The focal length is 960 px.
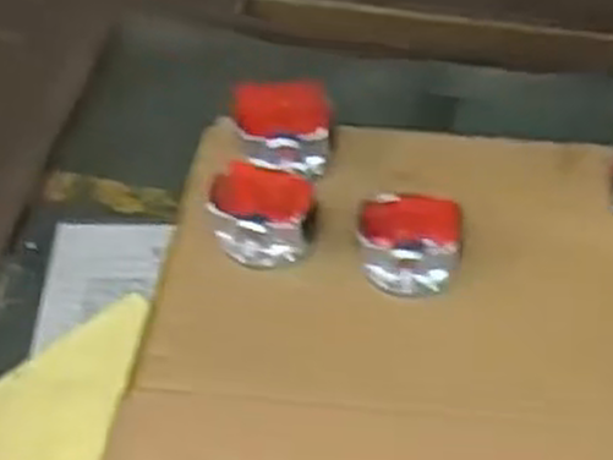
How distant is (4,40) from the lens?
2250 millimetres

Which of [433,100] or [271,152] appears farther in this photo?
[433,100]

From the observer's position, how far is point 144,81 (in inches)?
30.97

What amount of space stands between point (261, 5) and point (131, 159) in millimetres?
550

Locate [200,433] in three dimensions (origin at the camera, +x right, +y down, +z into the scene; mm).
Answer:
(-65, 125, 596)

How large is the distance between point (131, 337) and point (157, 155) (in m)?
0.17

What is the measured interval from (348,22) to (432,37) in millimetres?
107

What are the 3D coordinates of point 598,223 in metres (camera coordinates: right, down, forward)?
(0.215, -0.006, 0.694)

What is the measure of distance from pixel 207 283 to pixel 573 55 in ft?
2.23

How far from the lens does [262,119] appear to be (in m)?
0.74

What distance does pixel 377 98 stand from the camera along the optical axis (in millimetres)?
796

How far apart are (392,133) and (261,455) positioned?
0.28 meters

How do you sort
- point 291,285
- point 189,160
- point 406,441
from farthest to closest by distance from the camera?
1. point 189,160
2. point 291,285
3. point 406,441

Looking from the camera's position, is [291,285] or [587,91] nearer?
[291,285]

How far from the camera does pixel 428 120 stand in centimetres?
79.6

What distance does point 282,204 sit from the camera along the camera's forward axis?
26.91 inches

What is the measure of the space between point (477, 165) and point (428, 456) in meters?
0.25

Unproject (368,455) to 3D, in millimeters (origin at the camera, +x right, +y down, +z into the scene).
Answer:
(38, 139, 586)

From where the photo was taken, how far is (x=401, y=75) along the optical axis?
0.80 meters

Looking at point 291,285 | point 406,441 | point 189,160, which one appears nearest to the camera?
point 406,441

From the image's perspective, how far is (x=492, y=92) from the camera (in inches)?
30.99

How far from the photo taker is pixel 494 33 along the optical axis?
3.941 feet

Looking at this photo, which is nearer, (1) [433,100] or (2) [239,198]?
(2) [239,198]
